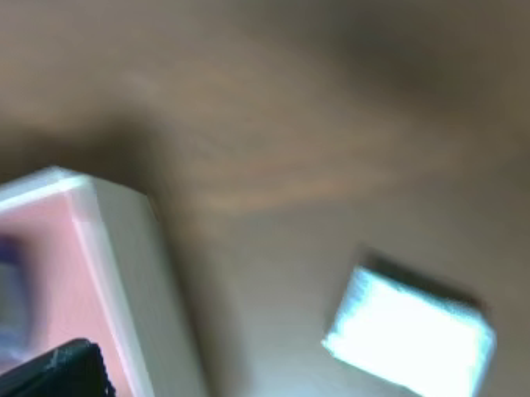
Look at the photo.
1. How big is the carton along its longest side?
0.107 m
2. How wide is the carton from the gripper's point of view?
0.074 m
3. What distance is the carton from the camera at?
0.337 m
